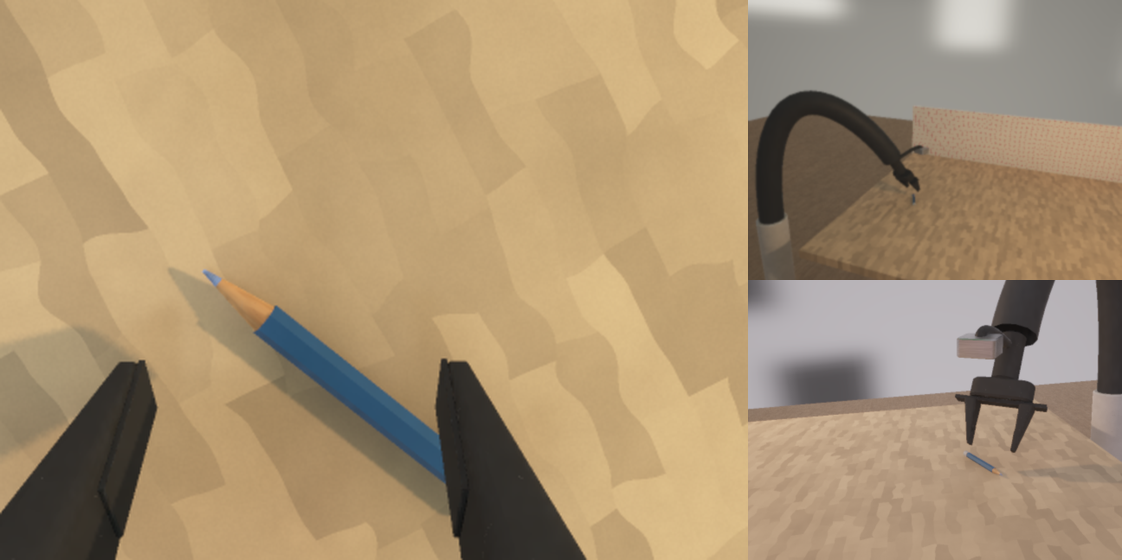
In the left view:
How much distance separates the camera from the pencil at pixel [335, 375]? 16.7 cm
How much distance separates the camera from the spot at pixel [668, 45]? 17.5 cm
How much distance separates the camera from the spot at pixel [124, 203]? 16.1 cm
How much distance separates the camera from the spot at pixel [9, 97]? 15.4 cm
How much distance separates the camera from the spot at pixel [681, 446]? 19.2 cm
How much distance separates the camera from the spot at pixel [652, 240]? 18.2 cm
